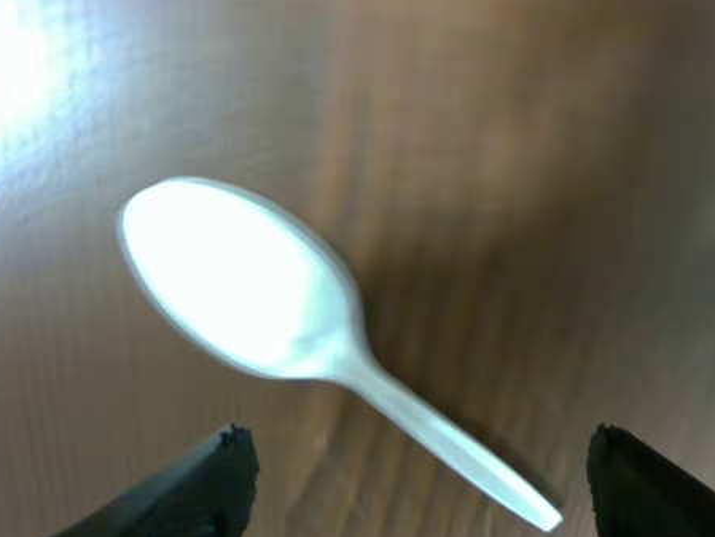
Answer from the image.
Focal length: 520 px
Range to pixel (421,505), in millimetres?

175 millimetres

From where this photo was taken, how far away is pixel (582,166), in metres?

0.135 metres

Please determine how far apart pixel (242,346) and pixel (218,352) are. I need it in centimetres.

0.9 centimetres

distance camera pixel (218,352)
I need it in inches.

5.7 inches

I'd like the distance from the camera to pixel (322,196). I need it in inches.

5.1 inches

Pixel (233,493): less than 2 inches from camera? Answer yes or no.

no

